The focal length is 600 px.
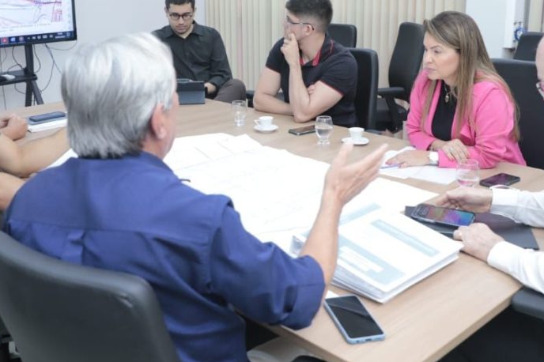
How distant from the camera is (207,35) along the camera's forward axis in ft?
14.6

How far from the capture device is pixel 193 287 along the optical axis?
103cm

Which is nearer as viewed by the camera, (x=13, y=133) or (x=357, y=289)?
(x=357, y=289)

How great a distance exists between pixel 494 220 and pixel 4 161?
5.64 ft

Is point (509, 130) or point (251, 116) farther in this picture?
point (251, 116)

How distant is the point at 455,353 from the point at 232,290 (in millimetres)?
870

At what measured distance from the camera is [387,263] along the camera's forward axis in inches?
55.1

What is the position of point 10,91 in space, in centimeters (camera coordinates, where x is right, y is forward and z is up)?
(-207, 461, 71)

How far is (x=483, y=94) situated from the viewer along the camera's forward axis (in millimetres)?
2282

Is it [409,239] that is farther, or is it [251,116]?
[251,116]

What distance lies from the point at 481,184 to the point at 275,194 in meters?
0.68

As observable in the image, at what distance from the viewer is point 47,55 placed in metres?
4.78

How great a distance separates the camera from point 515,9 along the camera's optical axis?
3861 millimetres

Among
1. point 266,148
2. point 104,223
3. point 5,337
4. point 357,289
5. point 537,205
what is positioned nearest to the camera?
point 104,223

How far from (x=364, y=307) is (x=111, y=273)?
637 millimetres

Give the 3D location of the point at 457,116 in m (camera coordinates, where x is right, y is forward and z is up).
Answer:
(0.72, 2.37, 0.25)

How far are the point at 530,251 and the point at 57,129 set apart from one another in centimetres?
208

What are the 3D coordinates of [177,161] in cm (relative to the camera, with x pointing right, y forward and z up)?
(-35, 222, 7)

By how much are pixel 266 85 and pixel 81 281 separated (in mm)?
2446

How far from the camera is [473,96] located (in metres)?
2.31

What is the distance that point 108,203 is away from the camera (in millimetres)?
997

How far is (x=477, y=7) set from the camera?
393cm

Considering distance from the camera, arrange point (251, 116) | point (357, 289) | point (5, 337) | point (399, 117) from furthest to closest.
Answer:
point (399, 117) → point (251, 116) → point (5, 337) → point (357, 289)
